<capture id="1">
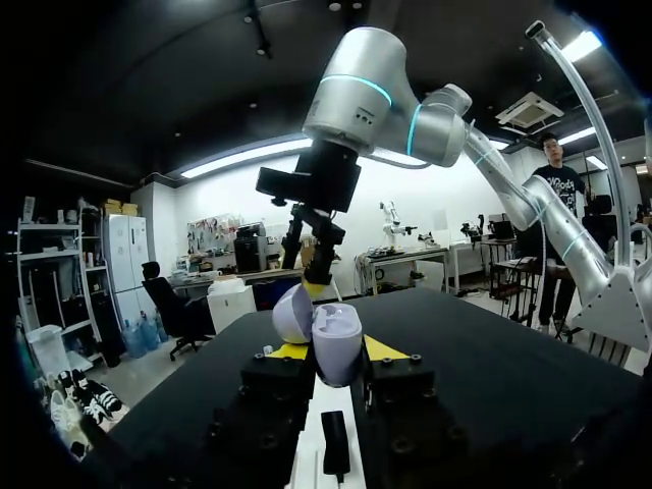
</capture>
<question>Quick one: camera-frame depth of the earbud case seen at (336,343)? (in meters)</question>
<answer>The depth is 0.10 metres.</answer>
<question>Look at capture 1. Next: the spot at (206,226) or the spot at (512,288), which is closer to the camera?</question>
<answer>That's the spot at (512,288).</answer>
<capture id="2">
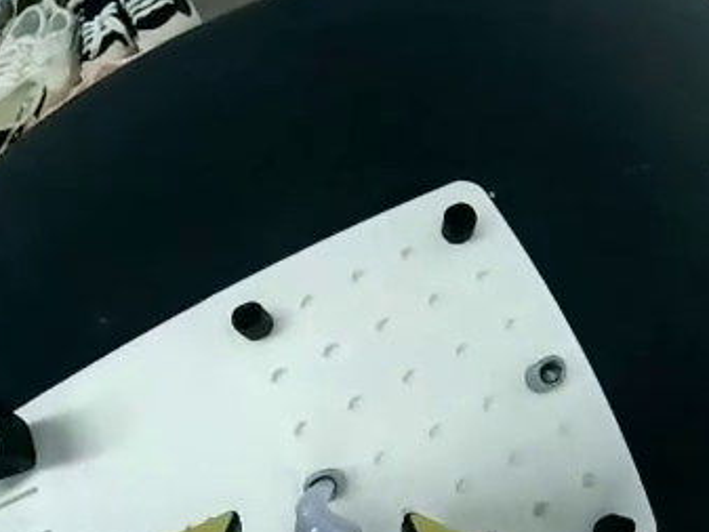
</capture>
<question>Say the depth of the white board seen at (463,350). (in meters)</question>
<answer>It's 0.14 metres away.</answer>
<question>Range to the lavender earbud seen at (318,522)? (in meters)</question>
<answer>The depth is 0.10 metres.</answer>
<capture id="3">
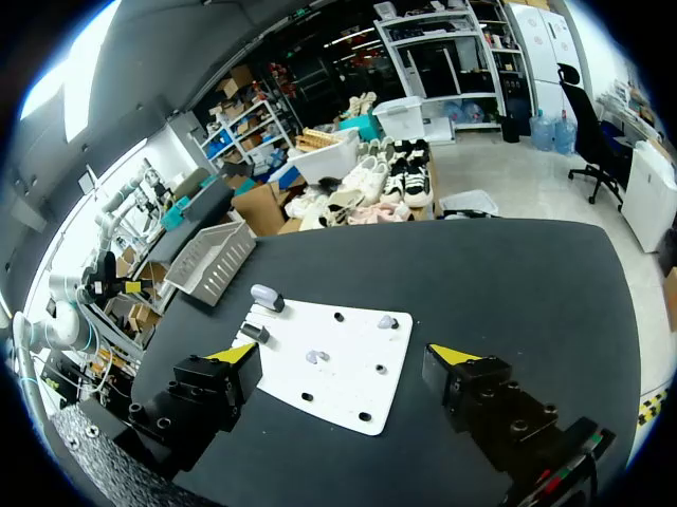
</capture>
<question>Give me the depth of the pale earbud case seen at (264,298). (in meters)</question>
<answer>The depth is 0.34 metres.</answer>
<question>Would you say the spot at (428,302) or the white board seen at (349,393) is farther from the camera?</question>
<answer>That would be the spot at (428,302).</answer>
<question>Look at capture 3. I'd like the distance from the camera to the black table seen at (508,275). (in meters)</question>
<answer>It's about 0.25 metres away.</answer>
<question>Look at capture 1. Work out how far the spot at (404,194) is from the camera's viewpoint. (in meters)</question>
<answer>It's roughly 3.11 metres from the lens.</answer>
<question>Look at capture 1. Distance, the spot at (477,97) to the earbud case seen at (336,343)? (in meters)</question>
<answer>4.35 metres or so.</answer>
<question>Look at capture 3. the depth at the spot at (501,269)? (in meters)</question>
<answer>Somewhere near 0.26 metres.</answer>
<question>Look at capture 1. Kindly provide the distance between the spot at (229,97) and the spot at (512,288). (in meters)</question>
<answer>Around 4.72 metres.</answer>
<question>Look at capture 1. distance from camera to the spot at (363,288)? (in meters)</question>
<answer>Approximately 2.94 metres.</answer>
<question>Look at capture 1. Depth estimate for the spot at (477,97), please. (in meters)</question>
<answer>Around 2.40 metres.</answer>
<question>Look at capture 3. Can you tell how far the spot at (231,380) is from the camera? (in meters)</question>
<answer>Depth: 0.07 metres.</answer>
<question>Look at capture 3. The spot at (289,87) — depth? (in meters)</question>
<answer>It's about 2.68 metres away.</answer>
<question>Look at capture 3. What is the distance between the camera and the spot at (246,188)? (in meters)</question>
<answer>Around 2.99 metres.</answer>
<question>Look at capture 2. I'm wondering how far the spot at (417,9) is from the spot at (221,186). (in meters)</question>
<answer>About 0.16 metres, straight-line.</answer>
